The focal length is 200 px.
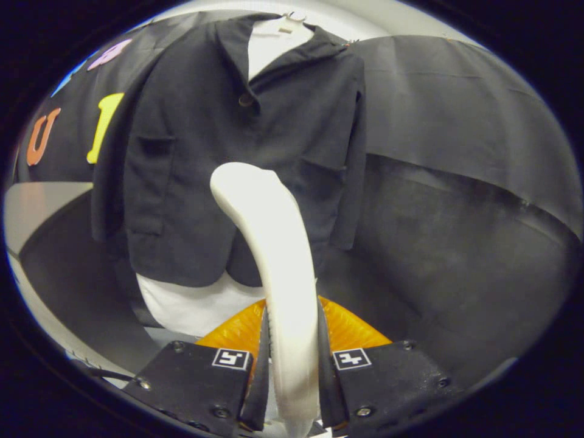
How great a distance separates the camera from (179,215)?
181 mm

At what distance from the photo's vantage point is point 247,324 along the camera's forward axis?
95 mm

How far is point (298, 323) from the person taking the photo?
3.59 inches

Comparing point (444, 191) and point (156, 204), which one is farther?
point (444, 191)

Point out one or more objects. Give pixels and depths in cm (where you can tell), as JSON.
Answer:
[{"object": "black cloth wall", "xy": [450, 152], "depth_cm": 27.1}, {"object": "dark jacket", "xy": [243, 140]}, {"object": "garment steamer", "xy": [274, 243], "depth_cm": 11.1}, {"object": "white shirt", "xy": [194, 305]}]

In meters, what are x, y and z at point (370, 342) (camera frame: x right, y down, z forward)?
(0.038, 0.069, 0.072)

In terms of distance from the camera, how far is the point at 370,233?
44.9cm

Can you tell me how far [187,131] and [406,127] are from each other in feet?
1.419

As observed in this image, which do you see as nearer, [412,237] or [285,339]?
[285,339]

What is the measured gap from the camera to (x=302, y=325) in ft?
0.297

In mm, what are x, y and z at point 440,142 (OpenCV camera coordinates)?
(306, -185, 284)

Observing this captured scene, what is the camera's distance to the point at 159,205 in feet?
0.576

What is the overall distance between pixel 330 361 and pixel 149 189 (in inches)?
8.92

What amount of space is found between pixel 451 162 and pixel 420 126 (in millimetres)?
119

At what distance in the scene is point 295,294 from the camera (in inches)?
3.98

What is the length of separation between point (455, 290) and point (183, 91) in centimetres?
56.7

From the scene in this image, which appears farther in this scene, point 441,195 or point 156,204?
point 441,195

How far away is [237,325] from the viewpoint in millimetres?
93
